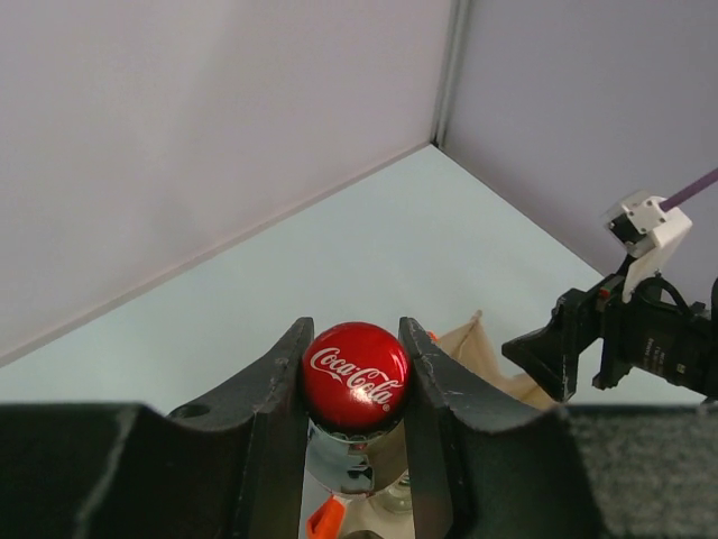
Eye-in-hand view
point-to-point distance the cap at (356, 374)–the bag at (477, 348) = 0.400 m
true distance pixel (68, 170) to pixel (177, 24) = 0.241 m
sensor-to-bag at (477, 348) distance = 0.469 m
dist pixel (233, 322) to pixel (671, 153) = 0.747 m
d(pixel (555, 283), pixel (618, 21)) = 0.420 m
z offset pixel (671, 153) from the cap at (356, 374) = 0.571 m
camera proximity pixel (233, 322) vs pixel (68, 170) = Pixel (68, 170)
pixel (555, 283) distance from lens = 0.798 m
